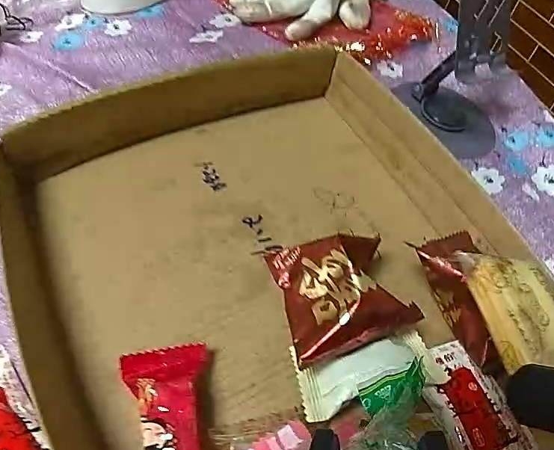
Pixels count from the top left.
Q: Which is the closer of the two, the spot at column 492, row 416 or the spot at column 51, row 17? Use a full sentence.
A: Between the spot at column 492, row 416 and the spot at column 51, row 17, the one that comes first in depth is the spot at column 492, row 416.
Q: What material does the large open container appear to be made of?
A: The container appears to be made of brown cardboard.
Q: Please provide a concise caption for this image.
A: Packaged snacks in an open box
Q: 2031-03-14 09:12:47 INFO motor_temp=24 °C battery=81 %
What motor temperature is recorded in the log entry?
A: The recorded motor temperature is 24 °C.
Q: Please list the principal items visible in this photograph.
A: The photograph shows an open box, several wrapped snack packets, a floral cloth, a white glove and a grey stand with a round base.
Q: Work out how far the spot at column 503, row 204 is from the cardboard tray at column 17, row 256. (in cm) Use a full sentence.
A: distance from the spot at column 503, row 204 to the cardboard tray at column 17, row 256 is roughly 26.9 centimetres
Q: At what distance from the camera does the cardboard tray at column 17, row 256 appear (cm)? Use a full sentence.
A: Looking through the camera, the cardboard tray at column 17, row 256 is about 17.8 centimetres away.
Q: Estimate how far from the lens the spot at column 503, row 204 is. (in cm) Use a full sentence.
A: From the viewpoint of this photo, the spot at column 503, row 204 is 26.4 centimetres away.
